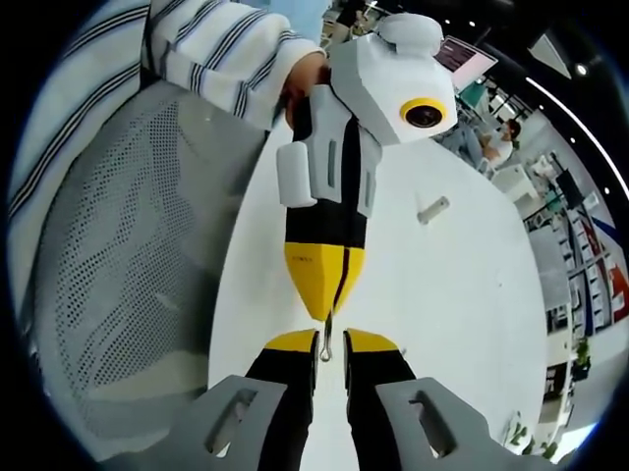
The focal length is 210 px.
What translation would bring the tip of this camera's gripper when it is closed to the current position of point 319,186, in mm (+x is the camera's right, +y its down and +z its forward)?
(-7, -86, -32)

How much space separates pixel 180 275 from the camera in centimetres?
18.1

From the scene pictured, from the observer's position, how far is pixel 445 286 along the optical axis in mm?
303

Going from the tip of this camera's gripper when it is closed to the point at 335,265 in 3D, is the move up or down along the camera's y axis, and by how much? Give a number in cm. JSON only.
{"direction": "up", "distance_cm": 4.8}

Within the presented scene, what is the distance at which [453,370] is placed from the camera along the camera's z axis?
0.235m

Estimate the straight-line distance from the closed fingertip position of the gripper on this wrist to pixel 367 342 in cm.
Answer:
4.0

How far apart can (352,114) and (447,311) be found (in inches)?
12.50

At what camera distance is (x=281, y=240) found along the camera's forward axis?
0.243 m

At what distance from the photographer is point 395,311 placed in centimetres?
25.1

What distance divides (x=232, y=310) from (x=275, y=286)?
0.055m

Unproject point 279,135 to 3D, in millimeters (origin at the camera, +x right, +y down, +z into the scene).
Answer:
(-80, -180, 326)

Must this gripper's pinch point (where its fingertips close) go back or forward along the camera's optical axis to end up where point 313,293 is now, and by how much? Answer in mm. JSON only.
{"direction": "back", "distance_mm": 19}

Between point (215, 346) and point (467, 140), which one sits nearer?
point (215, 346)

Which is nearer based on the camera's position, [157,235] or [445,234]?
[157,235]

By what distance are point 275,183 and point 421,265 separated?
0.825ft

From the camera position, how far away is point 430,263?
31.2cm

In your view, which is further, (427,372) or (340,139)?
(427,372)

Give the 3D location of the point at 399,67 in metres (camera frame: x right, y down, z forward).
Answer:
(0.036, -0.085, 0.071)

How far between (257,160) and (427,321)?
350 mm

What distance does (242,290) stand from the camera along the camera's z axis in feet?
0.661

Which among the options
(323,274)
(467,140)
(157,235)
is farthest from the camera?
(467,140)

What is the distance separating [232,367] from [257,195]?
20.8 cm

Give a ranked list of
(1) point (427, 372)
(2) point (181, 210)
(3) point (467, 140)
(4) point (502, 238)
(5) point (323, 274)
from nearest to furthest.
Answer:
(5) point (323, 274) < (2) point (181, 210) < (1) point (427, 372) < (4) point (502, 238) < (3) point (467, 140)

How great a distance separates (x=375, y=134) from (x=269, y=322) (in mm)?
196

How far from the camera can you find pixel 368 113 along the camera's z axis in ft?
0.345

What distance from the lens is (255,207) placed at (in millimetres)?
250

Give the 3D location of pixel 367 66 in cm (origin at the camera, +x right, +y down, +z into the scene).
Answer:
(2.1, -8.5, 7.5)
